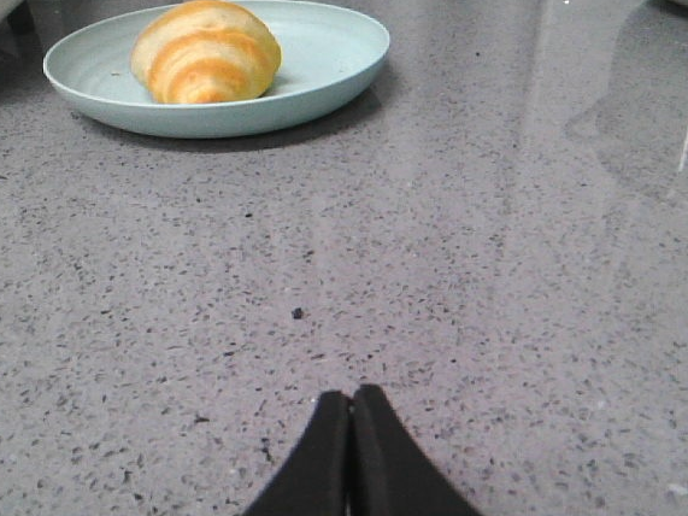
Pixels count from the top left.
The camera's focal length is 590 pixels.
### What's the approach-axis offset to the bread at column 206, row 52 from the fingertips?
23.8 centimetres

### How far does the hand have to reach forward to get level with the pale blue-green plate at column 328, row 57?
32.9 centimetres

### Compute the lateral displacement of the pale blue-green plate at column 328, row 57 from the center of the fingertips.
left 1.4 centimetres

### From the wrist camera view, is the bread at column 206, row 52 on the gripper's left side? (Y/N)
Y

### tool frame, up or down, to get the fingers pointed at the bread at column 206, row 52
up

